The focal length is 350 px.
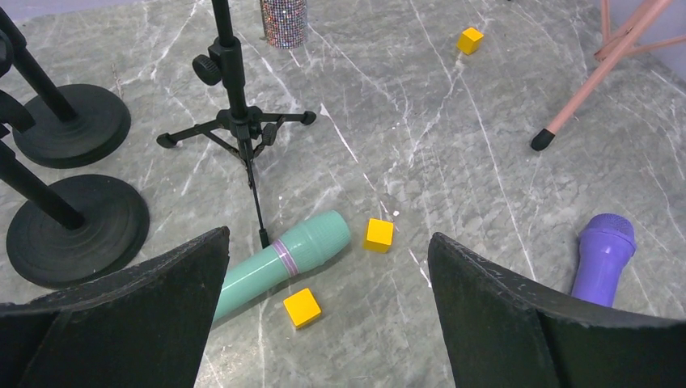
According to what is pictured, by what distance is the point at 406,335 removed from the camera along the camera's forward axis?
32.8cm

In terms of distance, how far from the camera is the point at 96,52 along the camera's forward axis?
0.448 meters

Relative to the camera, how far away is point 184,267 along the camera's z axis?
4.23 inches

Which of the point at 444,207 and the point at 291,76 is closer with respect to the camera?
the point at 444,207

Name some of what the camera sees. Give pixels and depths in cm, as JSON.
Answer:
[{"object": "teal-green microphone", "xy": [279, 258], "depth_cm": 30.9}, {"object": "tripod stand", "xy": [235, 121], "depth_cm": 31.1}]

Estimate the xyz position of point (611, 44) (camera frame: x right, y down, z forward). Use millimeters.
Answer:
(377, -213, 483)

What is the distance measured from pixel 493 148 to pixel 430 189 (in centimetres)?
11.7

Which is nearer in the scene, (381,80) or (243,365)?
(243,365)

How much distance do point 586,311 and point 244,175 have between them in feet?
1.181

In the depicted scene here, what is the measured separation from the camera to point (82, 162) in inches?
14.43

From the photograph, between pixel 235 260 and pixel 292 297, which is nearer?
pixel 292 297

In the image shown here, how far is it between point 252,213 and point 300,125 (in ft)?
0.429

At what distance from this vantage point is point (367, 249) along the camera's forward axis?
1.193 feet

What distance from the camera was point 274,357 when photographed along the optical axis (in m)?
0.305

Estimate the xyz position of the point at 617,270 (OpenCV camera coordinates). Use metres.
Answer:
(0.278, 0.075, 0.348)

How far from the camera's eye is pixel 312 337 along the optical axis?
12.48 inches

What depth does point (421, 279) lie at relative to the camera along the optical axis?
0.356m

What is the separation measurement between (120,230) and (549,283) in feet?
1.437
